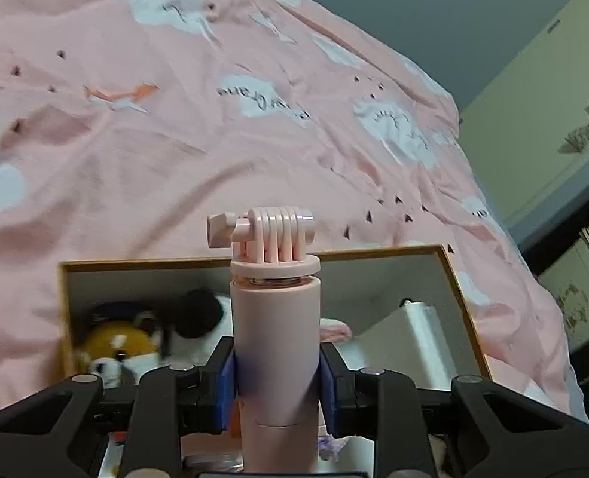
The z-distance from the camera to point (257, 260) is 0.123 m.
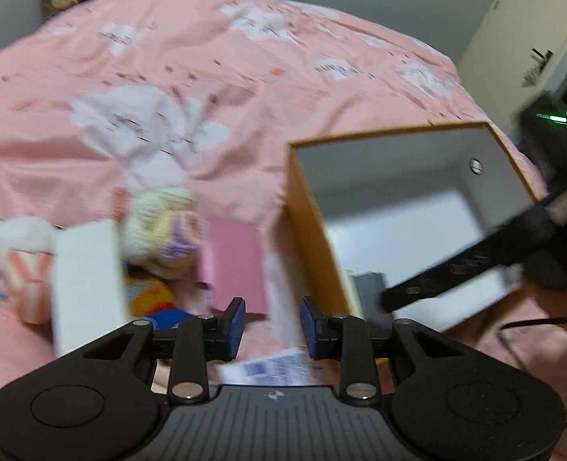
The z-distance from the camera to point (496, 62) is 1.599 m.
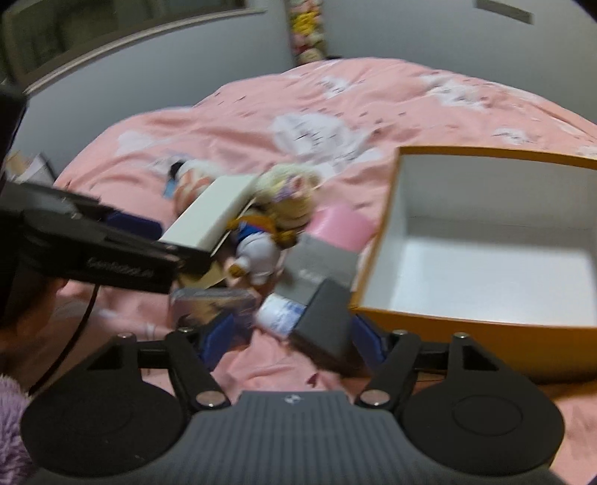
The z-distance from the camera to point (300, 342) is 0.260 m.
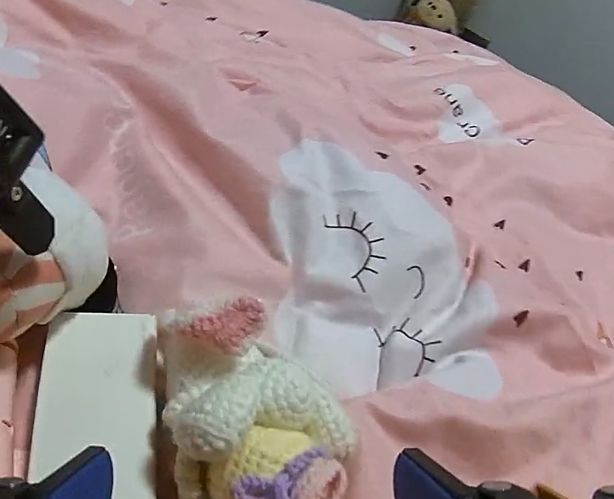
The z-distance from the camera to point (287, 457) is 0.206 m.
